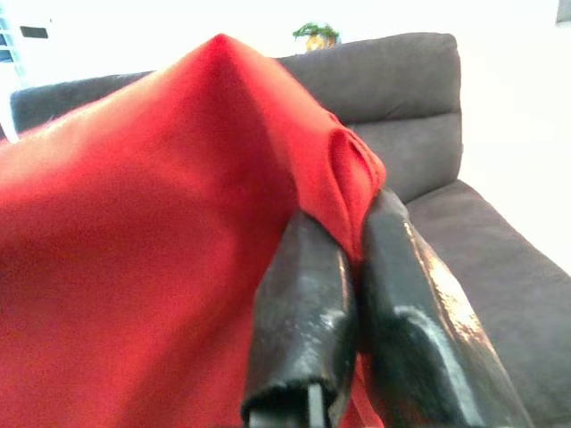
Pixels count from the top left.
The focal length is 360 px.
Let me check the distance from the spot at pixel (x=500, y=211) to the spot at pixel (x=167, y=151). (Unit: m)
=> About 0.873 m.
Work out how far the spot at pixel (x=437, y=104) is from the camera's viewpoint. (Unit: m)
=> Looks like 0.881 m.
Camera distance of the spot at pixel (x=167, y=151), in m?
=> 0.079 m from the camera.
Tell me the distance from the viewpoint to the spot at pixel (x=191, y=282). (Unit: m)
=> Depth: 0.092 m.
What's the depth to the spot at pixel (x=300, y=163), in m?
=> Close to 0.069 m.
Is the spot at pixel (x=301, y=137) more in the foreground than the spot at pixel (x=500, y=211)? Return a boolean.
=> true
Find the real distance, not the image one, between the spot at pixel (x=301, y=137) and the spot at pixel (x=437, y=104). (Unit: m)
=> Approximately 0.926 m.
